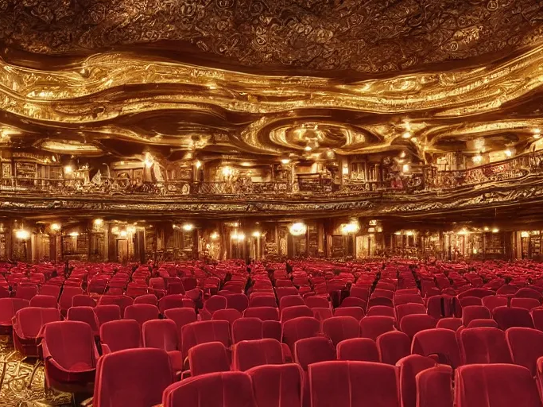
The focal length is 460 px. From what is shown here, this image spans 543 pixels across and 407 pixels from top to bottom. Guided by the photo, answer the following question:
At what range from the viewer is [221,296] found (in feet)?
23.6

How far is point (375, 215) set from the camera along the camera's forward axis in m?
23.2

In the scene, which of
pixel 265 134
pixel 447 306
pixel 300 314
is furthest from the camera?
pixel 265 134

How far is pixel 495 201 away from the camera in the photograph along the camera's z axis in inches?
709

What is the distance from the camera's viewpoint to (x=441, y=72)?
17.0 metres

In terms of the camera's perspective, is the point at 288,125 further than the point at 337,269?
Yes

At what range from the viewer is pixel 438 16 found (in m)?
13.8

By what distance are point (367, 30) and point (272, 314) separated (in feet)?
35.9

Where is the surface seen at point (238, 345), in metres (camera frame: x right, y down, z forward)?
(-0.27, 1.14, 3.72)

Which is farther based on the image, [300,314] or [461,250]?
[461,250]

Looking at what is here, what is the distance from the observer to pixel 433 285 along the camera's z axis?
1052 cm

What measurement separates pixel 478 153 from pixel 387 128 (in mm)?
7494

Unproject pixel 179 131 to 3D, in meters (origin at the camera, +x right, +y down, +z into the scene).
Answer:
(-4.38, -3.41, 21.62)

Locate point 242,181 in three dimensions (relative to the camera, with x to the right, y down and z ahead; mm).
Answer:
(-1587, -1187, 25143)

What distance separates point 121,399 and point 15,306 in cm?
441

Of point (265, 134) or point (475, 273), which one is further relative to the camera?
point (265, 134)

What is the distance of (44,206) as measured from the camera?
18846 millimetres

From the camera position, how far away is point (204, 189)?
2264 centimetres

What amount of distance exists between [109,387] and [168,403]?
832 millimetres

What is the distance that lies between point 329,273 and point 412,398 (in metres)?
11.2

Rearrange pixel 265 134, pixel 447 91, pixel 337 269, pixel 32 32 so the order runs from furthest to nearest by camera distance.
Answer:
pixel 265 134, pixel 447 91, pixel 337 269, pixel 32 32

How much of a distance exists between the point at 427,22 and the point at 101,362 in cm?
1396

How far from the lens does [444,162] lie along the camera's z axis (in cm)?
2709
